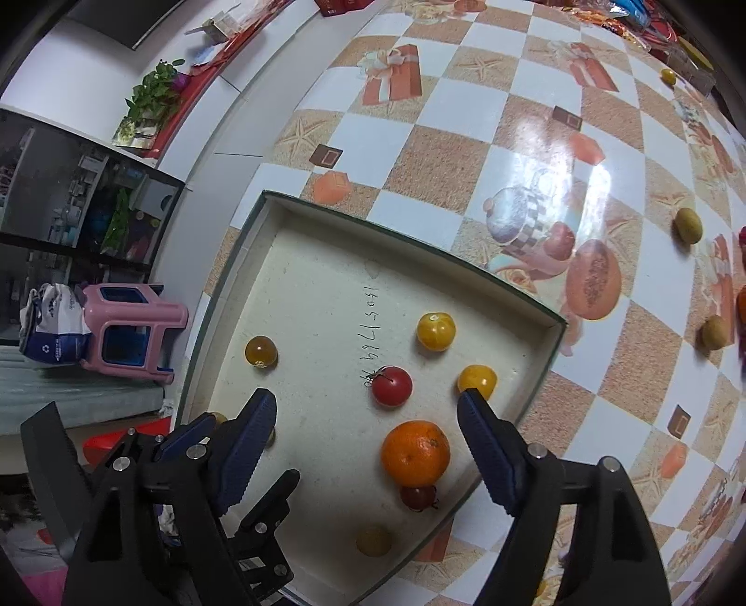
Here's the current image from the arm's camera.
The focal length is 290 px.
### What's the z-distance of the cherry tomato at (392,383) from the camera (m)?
0.155 meters or so.

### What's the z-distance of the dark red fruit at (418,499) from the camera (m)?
0.145 meters or so.

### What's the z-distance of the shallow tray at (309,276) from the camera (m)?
0.200 meters or so.

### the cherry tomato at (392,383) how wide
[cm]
Something like 2.3 centimeters.

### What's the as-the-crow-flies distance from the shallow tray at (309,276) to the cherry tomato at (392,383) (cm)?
That's roughly 9.7 centimeters.

